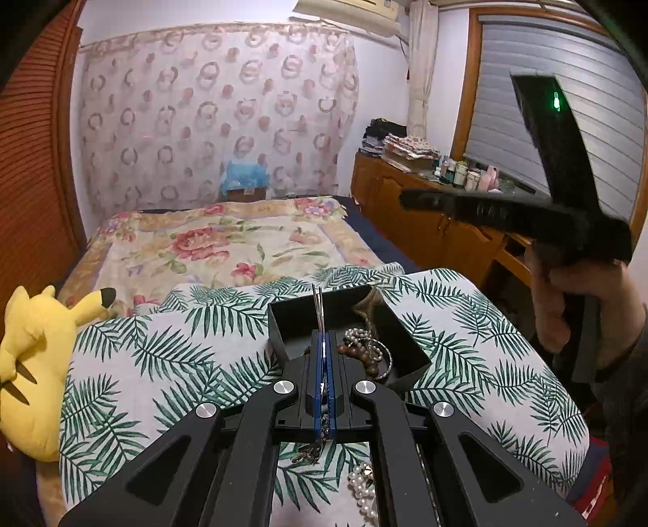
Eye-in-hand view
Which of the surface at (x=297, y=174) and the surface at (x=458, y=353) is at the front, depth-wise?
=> The surface at (x=458, y=353)
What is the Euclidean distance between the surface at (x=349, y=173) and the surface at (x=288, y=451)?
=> Approximately 231.4 centimeters
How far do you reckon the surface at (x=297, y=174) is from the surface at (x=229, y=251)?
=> Approximately 129.4 centimeters
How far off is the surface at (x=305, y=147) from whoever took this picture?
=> Approximately 187.0 centimeters
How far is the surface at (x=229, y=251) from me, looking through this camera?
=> Approximately 94.6 centimeters
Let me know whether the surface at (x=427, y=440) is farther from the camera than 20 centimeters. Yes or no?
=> No
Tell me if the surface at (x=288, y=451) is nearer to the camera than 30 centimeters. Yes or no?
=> Yes
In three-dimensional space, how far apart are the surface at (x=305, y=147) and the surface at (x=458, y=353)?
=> Approximately 198.9 centimeters
